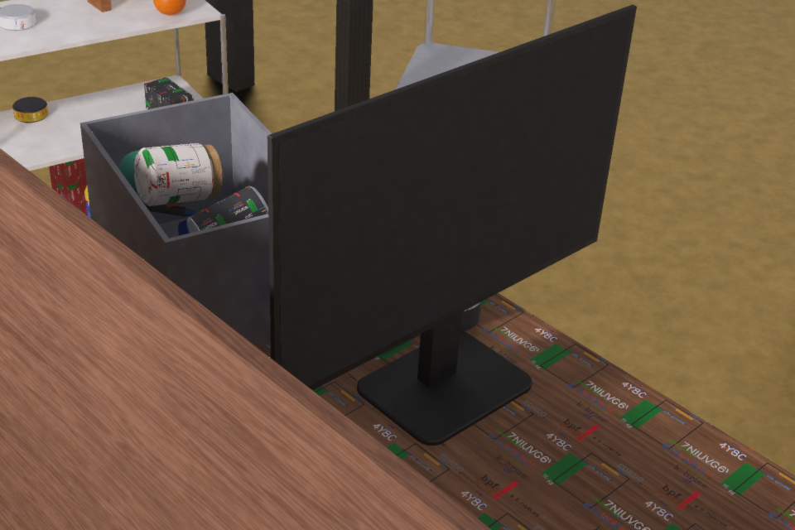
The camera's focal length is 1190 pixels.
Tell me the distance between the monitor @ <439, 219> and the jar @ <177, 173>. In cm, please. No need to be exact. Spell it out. forty-six centimetres
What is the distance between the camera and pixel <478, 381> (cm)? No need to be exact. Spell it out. one hundred seventy-four centimetres
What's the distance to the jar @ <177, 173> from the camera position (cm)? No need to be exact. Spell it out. one hundred seventy-eight centimetres
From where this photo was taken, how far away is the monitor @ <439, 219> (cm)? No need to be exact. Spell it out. one hundred fifty-three centimetres
